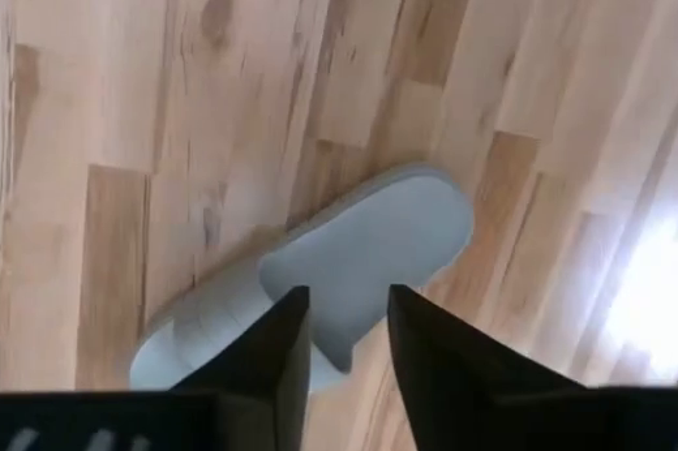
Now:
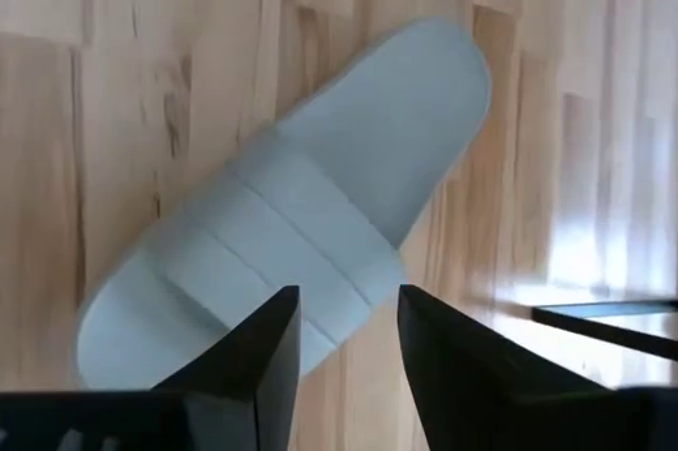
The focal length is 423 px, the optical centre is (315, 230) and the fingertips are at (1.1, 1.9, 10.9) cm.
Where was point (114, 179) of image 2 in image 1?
[165, 259]
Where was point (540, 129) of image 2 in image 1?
[544, 243]
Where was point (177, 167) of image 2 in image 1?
[209, 255]
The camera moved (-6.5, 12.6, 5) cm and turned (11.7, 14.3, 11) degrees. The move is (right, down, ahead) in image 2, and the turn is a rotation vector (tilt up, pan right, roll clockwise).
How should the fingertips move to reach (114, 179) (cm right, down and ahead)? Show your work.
In image 1: (165, 259)
Lens distortion: small
Without the rotation = (165, 259) rotated by (-11.7, -14.3, -11) degrees = (41, 404)
Shift in y = 404 - 179 = 225 px
Pixels from centre = 404 - 230 = 174 px
Depth = (focal length * move down - pixels from centre * move ahead) / shift = (423 * 12.6 - 174 * 5) / 225 = (5329.8 - 870) / 225 = 4459.8 / 225 = 19.8 cm
Right of the camera = (x - centre x) * depth / focal length = (114 - 315) * 19.8 / 423 = -9.4 cm
Down from the camera = (y - centre y) * depth / focal length = (179 - 230) * 19.8 / 423 = -2.4 cm
From the fingertips = (right, down, depth) - fingertips = (-9.4, -2.4, 19.8) - (1.1, 1.9, 10.9) = (-10.5, -4.3, 8.9) cm
Between the fingers? no
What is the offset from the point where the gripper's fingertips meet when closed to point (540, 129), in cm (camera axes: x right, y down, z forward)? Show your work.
In image 1: (544, 243)
Lens distortion: small
Without the rotation = (544, 243) rotated by (-11.7, -14.3, -11) degrees = (431, 294)
Shift in y = 294 - 129 = 165 px
Pixels from centre = 294 - 230 = 64 px
Depth = (focal length * move down - pixels from centre * move ahead) / shift = (423 * 12.6 - 64 * 5) / 165 = (5329.8 - 320) / 165 = 5009.8 / 165 = 30.4 cm
Right of the camera = (x - centre x) * depth / focal length = (540 - 315) * 30.4 / 423 = 16.2 cm
Down from the camera = (y - centre y) * depth / focal length = (129 - 230) * 30.4 / 423 = -7.3 cm
From the fingertips = (right, down, depth) - fingertips = (16.2, -7.3, 30.4) - (1.1, 1.9, 10.9) = (15.1, -9.2, 19.5) cm
Between the fingers? no
